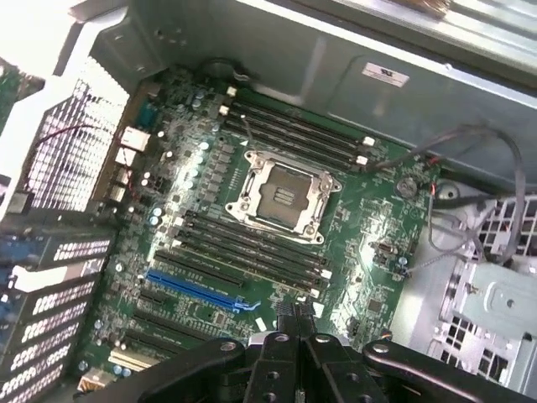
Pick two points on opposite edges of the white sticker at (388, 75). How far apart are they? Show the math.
Real size ≈ 3.1 cm
Edges: (363, 67), (406, 82)
Size in pixels = √((406 − 363)² + (82 − 67)²) = 46 px
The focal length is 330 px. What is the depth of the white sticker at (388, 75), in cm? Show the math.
Distance = focal length × real size ÷ size in pixels = 330 × 3.1 ÷ 46 = 22.2 cm
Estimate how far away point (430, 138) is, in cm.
30.6
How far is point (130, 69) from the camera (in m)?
0.266
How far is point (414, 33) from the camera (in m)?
0.189
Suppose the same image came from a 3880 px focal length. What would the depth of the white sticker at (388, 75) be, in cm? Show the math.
Distance = focal length × real size ÷ size in pixels = 3880 × 3.1 ÷ 46 = 261.5 cm
